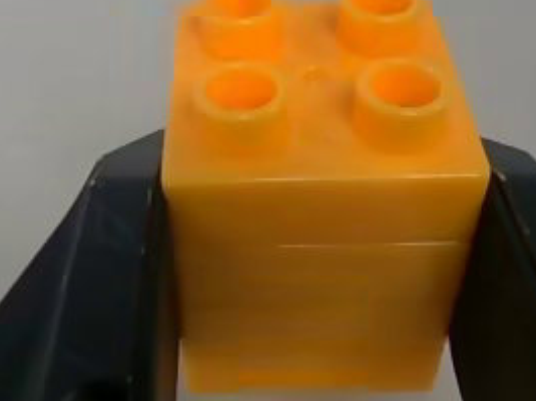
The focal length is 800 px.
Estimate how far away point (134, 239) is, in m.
0.069
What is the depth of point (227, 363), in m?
0.090
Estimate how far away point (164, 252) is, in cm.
7.6
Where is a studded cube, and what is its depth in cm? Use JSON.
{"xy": [324, 179], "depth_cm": 7.5}
